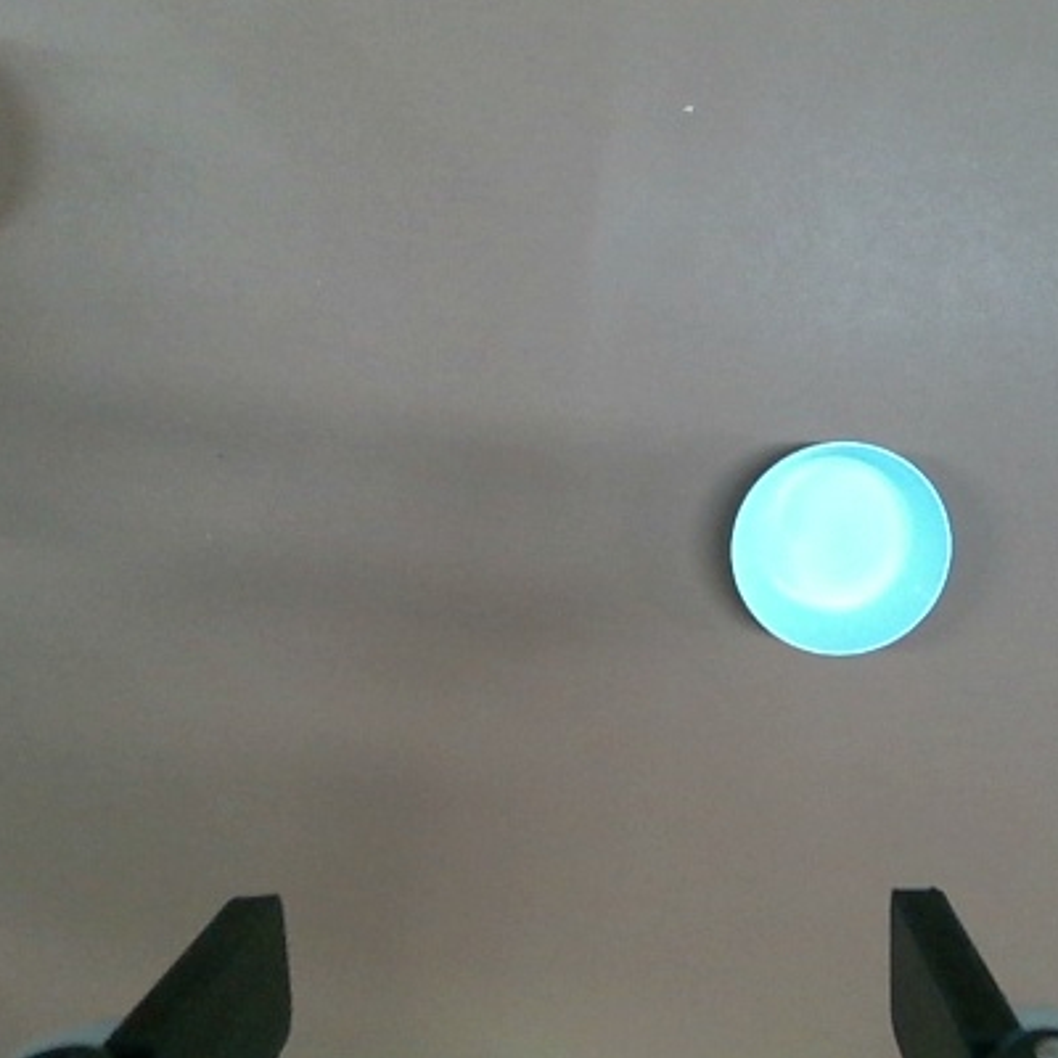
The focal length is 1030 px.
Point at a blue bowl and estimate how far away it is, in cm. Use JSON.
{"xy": [842, 530], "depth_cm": 58.6}
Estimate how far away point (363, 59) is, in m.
0.562
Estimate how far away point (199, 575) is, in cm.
62.6
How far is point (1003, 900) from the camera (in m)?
0.637
